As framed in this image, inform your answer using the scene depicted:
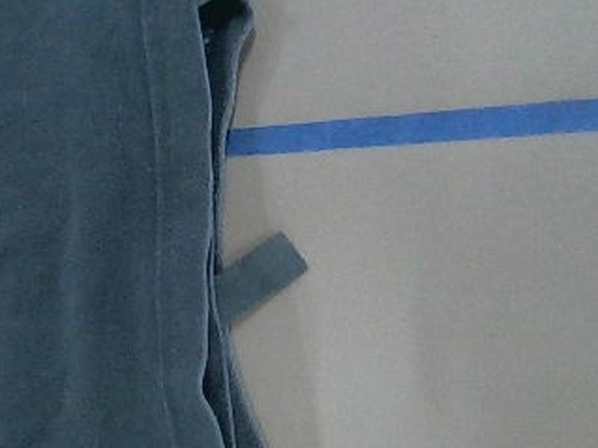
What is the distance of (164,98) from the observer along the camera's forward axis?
0.990 feet

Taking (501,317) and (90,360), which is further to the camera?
(90,360)

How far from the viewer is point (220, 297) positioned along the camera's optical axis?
295 millimetres

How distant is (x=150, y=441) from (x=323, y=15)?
0.154 m

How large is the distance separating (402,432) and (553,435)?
1.76 inches

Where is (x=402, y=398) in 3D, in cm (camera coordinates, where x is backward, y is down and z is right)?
(-28.0, 5.6, 3.3)

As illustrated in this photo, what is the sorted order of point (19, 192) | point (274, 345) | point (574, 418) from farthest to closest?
point (19, 192) → point (274, 345) → point (574, 418)

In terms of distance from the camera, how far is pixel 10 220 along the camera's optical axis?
31.4cm

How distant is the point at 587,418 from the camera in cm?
26.6

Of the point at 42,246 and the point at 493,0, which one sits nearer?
the point at 493,0

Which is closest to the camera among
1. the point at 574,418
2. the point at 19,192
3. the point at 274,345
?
the point at 574,418

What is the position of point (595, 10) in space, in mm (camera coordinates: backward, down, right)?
(-276, -62, 86)

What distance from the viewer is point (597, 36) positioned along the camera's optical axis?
10.85 inches

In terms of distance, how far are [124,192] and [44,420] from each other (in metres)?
0.088

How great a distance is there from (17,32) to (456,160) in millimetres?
167

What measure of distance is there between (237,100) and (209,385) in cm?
9.9

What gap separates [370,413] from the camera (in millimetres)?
282

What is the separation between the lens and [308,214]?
0.964ft

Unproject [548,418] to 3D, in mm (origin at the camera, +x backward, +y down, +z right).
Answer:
(-268, 59, 75)

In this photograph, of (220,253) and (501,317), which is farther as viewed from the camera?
(220,253)

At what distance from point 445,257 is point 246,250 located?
2.60 inches

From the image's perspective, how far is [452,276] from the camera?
28.0 centimetres

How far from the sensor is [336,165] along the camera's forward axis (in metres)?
0.293
